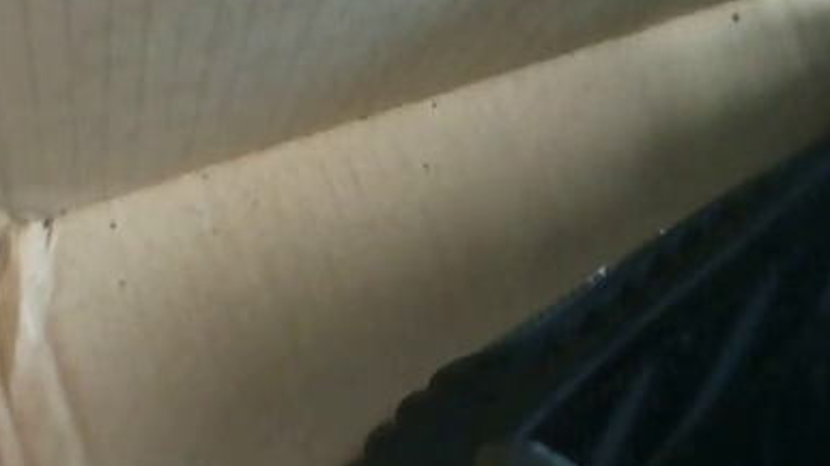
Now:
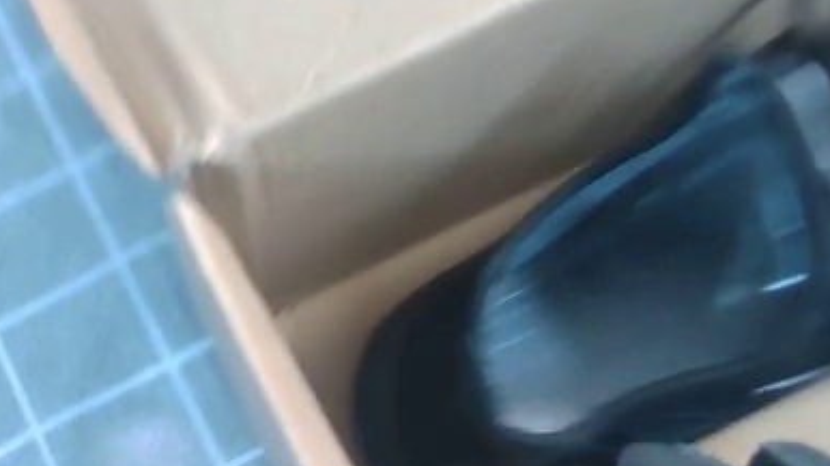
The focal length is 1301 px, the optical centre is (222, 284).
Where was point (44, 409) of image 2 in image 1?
out of view
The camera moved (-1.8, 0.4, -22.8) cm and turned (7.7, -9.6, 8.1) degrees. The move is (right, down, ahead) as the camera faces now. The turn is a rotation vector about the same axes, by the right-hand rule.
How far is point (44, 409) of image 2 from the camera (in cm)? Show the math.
In image 1: out of view, so can't triangulate
Depth by eye ≈ 44.0 cm
